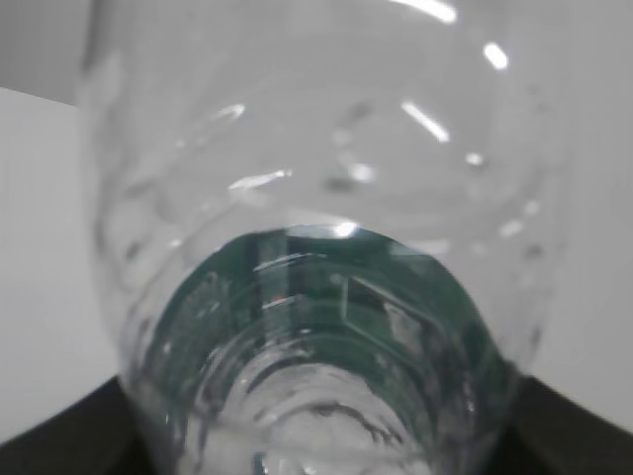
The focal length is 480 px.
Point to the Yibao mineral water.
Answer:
[316,297]

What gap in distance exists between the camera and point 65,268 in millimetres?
461

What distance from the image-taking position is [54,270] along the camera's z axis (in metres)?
0.462

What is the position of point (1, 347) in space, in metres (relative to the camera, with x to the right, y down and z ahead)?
(-0.300, 0.120, 0.463)

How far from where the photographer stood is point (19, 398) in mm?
447

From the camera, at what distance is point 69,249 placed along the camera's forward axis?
0.461 m

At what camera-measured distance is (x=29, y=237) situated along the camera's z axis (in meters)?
0.466

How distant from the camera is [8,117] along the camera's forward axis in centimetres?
48.7

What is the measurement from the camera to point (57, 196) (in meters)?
0.467

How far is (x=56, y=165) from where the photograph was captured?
47.1 centimetres
